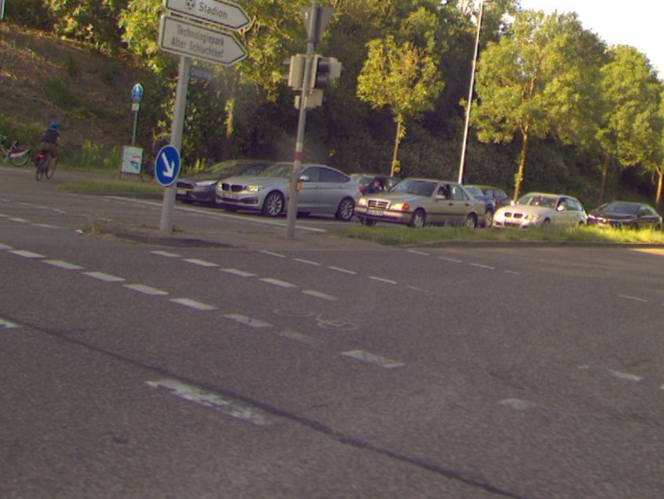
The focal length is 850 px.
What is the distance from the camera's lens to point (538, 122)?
4631cm

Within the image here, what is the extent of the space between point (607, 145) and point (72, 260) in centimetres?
4763

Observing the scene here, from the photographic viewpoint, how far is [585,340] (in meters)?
9.15

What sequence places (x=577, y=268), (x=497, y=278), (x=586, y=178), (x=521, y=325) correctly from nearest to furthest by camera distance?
(x=521, y=325)
(x=497, y=278)
(x=577, y=268)
(x=586, y=178)

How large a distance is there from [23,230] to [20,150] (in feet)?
62.3

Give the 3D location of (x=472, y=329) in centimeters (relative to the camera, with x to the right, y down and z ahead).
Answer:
(149, 79, 895)

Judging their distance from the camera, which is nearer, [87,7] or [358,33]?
[87,7]

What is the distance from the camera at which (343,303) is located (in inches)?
372

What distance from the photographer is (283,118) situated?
45516mm

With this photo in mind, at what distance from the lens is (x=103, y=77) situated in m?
42.8

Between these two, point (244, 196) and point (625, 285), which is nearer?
point (625, 285)

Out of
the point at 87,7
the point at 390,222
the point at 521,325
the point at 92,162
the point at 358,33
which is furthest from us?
the point at 358,33

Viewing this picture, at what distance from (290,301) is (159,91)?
30.0 m

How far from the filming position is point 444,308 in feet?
33.0

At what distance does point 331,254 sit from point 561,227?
13.0m

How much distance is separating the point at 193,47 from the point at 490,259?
284 inches

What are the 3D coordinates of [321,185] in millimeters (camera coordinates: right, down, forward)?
(-243, -1729, 23755)

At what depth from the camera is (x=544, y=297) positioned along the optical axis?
40.0 feet

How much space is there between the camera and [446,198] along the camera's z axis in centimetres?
2250

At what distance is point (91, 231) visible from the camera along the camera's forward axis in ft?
41.0

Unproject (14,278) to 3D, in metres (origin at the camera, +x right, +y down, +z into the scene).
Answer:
(-2.99, 0.24, 8.43)

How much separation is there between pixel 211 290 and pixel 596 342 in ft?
13.5
